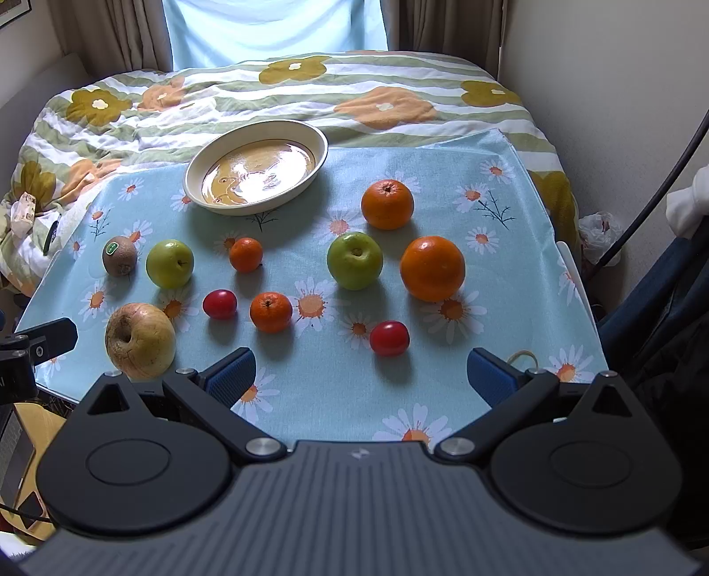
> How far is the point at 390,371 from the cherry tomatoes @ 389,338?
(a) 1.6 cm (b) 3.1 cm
(b)
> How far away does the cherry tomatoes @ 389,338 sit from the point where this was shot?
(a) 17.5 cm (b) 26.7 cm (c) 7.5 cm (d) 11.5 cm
(b)
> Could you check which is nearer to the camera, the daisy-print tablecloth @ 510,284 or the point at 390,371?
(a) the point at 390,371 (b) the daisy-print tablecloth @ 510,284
(a)
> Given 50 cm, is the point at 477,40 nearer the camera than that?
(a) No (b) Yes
(a)
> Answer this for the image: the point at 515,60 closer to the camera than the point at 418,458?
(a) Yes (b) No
(b)
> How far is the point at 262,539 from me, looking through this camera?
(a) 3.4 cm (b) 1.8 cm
(a)
